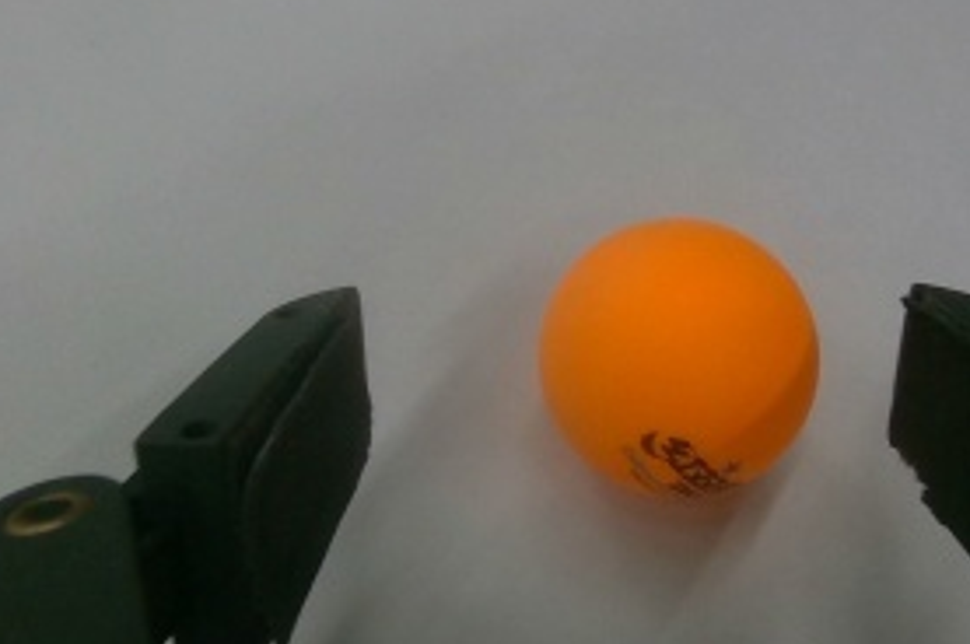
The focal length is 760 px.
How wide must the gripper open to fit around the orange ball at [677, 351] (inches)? 1.5 in
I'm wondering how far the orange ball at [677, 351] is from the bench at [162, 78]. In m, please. 0.127 m
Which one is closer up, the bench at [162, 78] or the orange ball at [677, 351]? the orange ball
